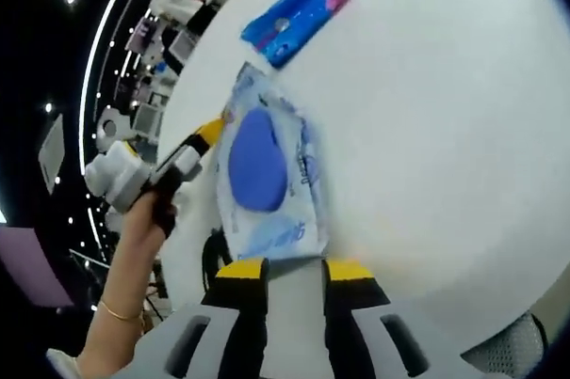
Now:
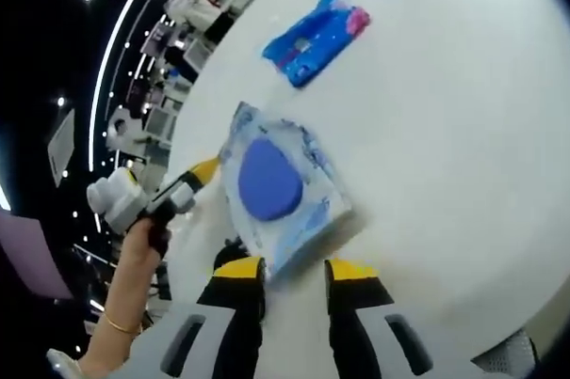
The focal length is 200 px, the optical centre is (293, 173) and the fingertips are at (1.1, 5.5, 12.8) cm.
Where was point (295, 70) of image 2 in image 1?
[274, 49]
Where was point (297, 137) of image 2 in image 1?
[287, 117]
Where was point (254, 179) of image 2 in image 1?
[244, 160]
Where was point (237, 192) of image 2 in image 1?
[227, 174]
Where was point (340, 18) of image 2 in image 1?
out of view
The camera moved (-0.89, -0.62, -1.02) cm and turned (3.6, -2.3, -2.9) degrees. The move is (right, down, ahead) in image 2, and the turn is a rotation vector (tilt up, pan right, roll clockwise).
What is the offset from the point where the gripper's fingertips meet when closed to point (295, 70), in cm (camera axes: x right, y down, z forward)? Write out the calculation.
Same point in image 1: (274, 49)
Lens distortion: too large to triangulate
Depth by eye: about 21.6 cm
Right of the camera: about 0.2 cm
Down from the camera: about -12.3 cm
From the fingertips = (right, down, depth) - fingertips = (0.2, -12.3, 21.6) - (1.1, 5.5, 12.8) = (-0.9, -17.8, 8.8) cm
Would the fingertips close on that exact spot? no
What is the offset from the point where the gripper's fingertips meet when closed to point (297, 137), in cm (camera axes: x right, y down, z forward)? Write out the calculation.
Same point in image 1: (287, 117)
Lens distortion: small
With the camera's turn undone = (287, 117) rotated by (-3.6, 2.3, 2.9) degrees = (298, 130)
Disparity in y = 130 - 137 = -7 px, too small to triangulate
Depth by eye: about 18.2 cm
Right of the camera = (x - centre x) * depth / focal length = (297 - 293) * 18.2 / 200 = 0.4 cm
Down from the camera = (y - centre y) * depth / focal length = (137 - 173) * 18.2 / 200 = -3.3 cm
From the fingertips = (right, down, depth) - fingertips = (0.4, -3.3, 18.2) - (1.1, 5.5, 12.8) = (-0.7, -8.8, 5.4) cm
Would the fingertips close on that exact spot? no
